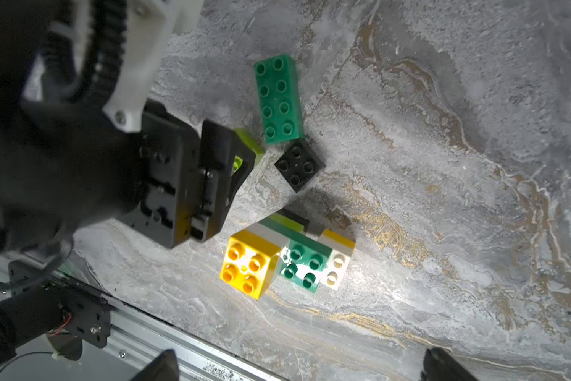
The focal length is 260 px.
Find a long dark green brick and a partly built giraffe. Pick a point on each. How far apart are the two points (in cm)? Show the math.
Long dark green brick: at (278, 101), depth: about 22.1 cm
Partly built giraffe: at (287, 259), depth: about 20.2 cm
Offset in the image plane: about 12.4 cm
Depth offset = 22.1 - 20.2 = 1.9 cm
Total distance = sqrt(offset in the image plane^2 + depth offset^2) = sqrt(12.4^2 + 1.9^2) = 12.5 cm
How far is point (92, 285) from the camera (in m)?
0.36
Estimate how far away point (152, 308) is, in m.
0.34
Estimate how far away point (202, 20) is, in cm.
24.4
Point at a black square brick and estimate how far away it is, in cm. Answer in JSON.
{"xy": [299, 164], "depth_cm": 22.6}
